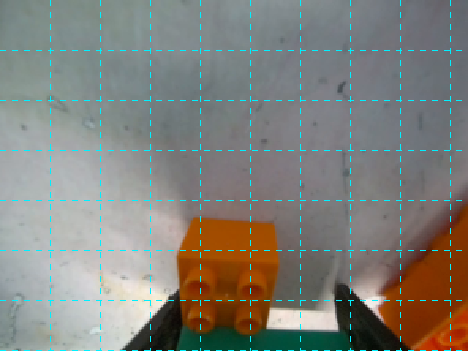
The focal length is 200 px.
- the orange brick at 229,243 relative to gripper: Left 10 mm, up 40 mm, back 11 mm
